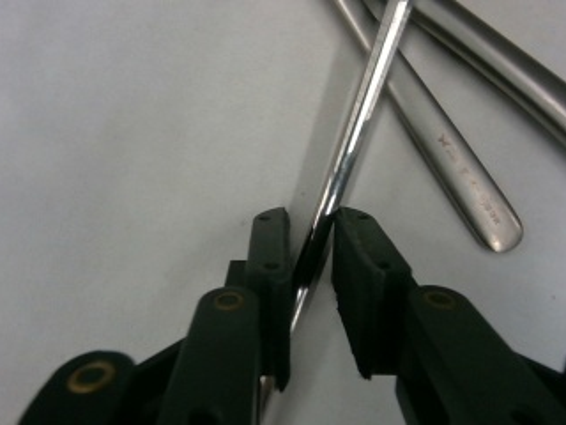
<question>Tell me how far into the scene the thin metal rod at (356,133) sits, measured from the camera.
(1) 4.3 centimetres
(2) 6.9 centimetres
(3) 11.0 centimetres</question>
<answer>3</answer>
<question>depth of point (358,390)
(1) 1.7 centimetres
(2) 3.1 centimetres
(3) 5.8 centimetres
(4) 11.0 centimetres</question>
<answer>4</answer>
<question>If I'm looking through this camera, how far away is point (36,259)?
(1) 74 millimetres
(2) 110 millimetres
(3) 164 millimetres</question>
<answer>2</answer>
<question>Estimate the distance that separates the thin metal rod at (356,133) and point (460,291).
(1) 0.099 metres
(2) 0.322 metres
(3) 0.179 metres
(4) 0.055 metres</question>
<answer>4</answer>
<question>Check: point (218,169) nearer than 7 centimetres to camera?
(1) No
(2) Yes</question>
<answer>1</answer>
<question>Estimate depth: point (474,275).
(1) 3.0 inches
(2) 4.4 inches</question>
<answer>2</answer>
